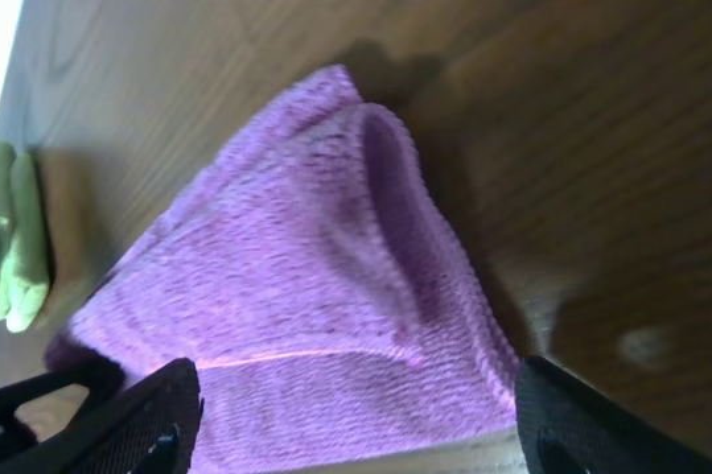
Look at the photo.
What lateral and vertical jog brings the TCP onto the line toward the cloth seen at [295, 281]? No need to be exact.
Correction is 17 millimetres to the left and 3 millimetres up.

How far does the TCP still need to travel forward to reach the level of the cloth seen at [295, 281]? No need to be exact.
Approximately 42 millimetres.

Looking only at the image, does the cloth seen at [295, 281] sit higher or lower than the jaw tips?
The cloth seen at [295, 281] is higher in the image.

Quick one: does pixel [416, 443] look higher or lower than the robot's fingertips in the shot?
Pixel [416, 443] is lower in the shot.

